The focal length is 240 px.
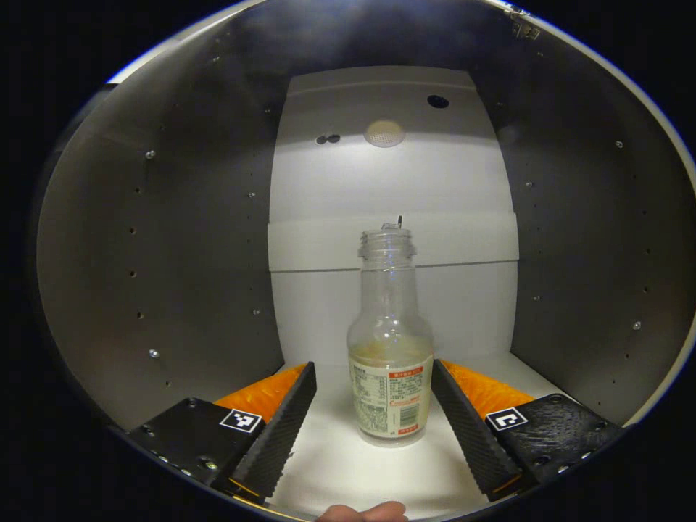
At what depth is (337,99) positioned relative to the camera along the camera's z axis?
0.29 m

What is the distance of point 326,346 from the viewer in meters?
0.28

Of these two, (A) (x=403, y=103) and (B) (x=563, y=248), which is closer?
(B) (x=563, y=248)

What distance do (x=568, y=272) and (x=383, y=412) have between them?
0.21 m

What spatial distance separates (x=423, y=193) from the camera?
265mm

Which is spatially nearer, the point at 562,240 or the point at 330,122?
the point at 562,240

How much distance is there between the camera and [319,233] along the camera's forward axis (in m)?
0.28

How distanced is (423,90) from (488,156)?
0.18m

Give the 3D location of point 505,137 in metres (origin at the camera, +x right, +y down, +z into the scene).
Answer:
(0.212, -0.201, 0.225)

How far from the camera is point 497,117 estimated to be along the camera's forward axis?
0.23 metres

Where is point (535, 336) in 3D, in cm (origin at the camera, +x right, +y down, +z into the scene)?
(21.9, 10.4, 19.5)

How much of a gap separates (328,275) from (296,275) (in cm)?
4.3

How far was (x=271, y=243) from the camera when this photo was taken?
297 millimetres

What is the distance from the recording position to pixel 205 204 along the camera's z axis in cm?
19.0

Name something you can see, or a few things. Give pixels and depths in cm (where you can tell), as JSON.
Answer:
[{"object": "white cabinet floor", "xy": [344, 471]}, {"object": "white back panel", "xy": [388, 181], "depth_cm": 27.3}, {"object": "glass bottle", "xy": [391, 341]}]

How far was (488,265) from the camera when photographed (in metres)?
0.25

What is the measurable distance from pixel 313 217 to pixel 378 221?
8.2 cm

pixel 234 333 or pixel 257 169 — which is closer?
pixel 234 333
